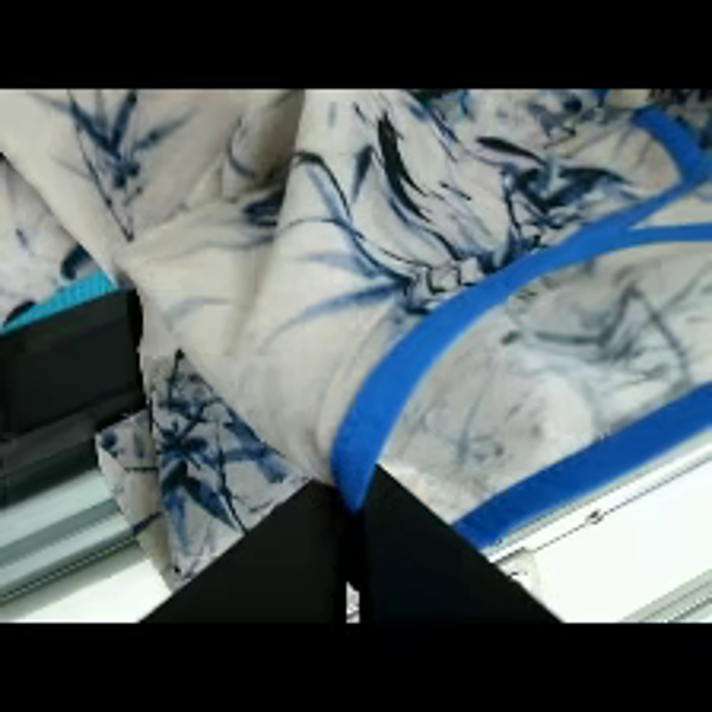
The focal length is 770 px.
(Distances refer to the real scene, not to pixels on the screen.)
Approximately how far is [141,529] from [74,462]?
3.8 centimetres

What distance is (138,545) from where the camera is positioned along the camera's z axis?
12.60 inches

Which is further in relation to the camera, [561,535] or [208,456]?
[561,535]

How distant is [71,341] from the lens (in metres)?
0.269

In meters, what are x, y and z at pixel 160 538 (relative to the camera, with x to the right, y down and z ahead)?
(-0.069, 0.069, 0.309)

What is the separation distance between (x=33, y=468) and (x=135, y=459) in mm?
38

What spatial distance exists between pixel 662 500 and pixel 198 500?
0.285 meters

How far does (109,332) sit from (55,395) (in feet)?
0.110

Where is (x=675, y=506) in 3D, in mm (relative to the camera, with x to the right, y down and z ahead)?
(200, 80, 442)

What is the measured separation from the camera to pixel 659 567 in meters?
0.460

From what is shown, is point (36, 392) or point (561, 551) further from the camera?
point (561, 551)

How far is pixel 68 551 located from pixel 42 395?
0.236 feet

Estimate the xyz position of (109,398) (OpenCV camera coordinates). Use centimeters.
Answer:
(-8.3, 1.1, 28.7)

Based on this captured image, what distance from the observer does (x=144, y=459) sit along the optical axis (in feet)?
0.968

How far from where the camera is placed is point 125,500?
30.1cm

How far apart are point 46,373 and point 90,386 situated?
1.6 cm

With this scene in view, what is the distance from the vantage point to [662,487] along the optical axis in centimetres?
43.2

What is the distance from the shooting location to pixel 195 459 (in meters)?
0.274

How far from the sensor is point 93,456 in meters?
0.297

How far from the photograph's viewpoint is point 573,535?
42.1 cm

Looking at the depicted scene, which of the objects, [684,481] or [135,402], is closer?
[135,402]
